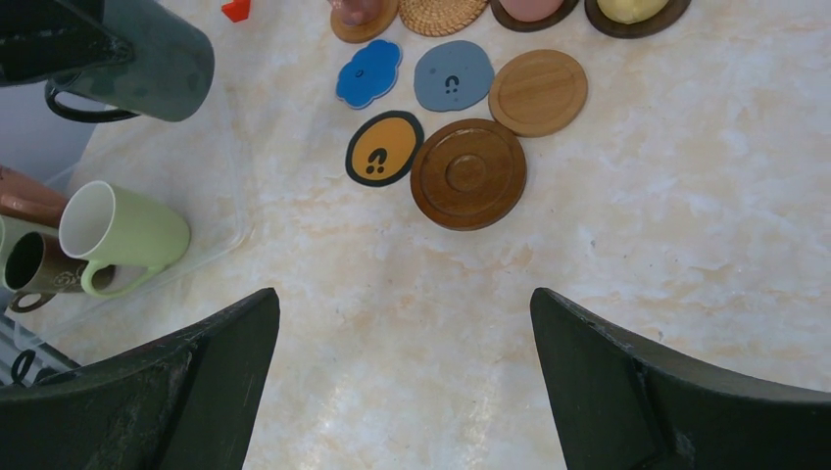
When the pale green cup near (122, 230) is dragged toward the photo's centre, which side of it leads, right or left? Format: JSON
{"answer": "right"}

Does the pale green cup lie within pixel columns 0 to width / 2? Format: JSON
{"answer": "yes"}

